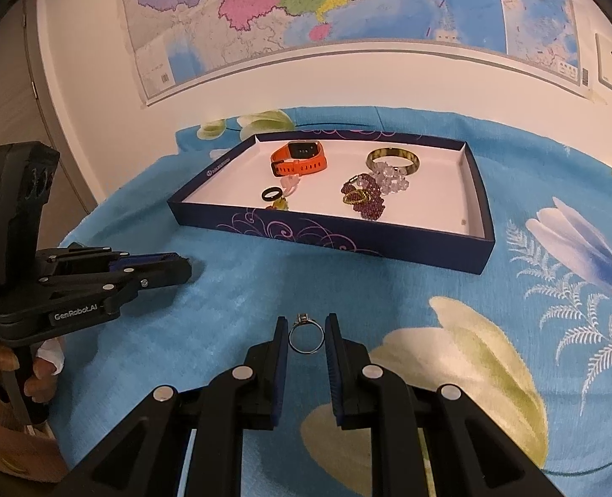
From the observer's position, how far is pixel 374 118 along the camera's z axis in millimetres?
342

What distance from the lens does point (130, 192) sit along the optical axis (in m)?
0.39

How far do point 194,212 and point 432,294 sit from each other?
220mm

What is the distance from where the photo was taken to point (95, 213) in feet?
1.20

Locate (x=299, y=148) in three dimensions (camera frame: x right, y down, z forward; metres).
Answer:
(-0.009, -0.129, 0.317)

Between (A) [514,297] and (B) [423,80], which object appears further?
(B) [423,80]

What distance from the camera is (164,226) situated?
272 millimetres

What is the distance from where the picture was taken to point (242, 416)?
0.06m

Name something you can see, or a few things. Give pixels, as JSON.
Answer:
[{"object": "blue flowered cloth", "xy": [556, 264]}, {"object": "thin silver ring", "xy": [305, 339]}, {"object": "map", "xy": [345, 3]}]

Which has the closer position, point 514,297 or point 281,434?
point 281,434

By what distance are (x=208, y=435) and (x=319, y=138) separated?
344 mm

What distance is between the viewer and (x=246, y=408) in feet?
0.21

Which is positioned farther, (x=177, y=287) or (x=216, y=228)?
(x=216, y=228)

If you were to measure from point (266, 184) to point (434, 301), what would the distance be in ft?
0.72

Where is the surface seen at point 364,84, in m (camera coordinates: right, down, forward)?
(0.089, -0.254, 0.333)

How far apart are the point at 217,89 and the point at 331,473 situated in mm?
584

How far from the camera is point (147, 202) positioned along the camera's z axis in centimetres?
33.1

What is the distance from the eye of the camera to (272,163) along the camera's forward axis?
289mm
